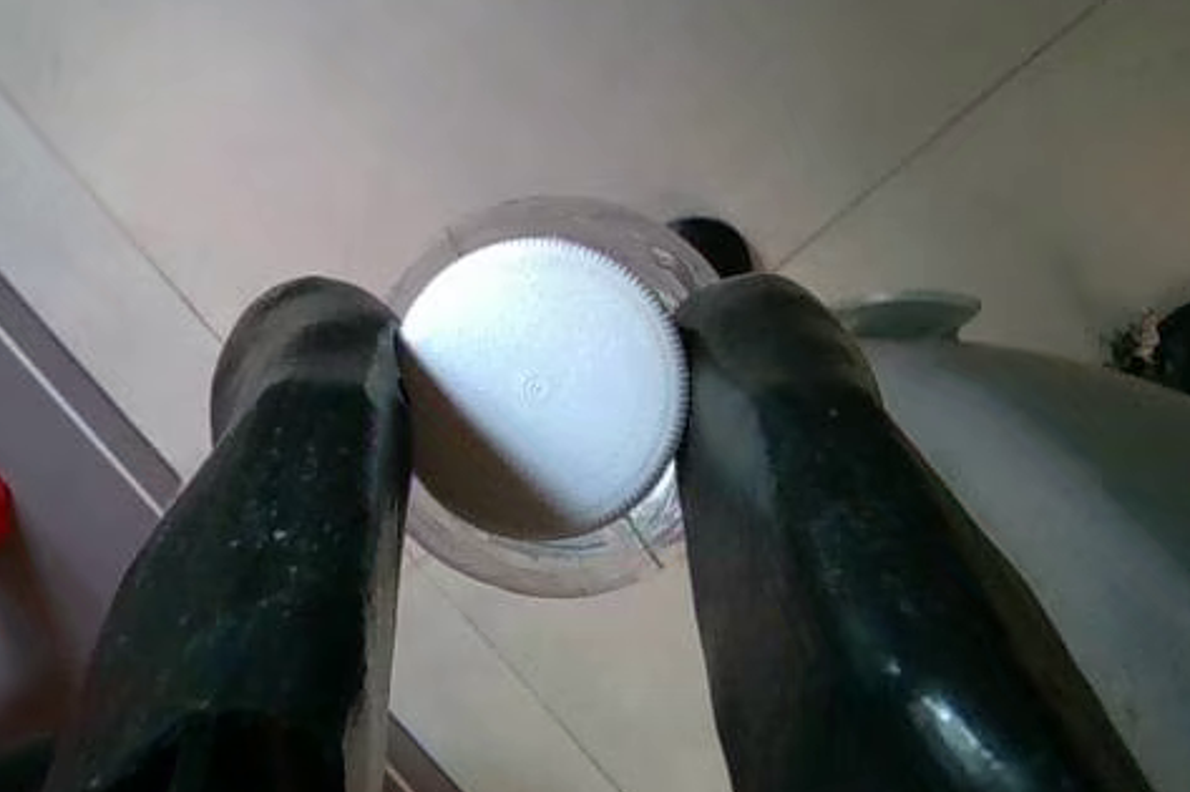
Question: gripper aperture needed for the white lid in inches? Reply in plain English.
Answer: Around 1.0 inches, I'd say.

